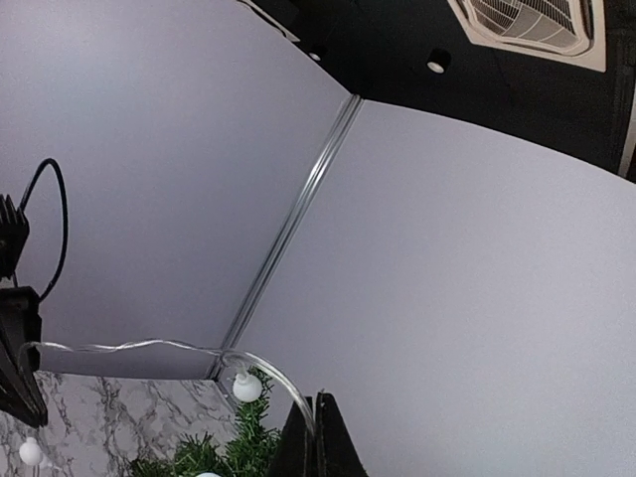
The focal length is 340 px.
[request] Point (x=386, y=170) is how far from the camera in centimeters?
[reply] 79.8
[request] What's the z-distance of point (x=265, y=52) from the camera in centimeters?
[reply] 70.7
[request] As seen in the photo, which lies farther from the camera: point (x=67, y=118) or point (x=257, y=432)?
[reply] point (x=67, y=118)
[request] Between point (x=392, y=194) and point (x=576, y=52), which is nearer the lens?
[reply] point (x=392, y=194)
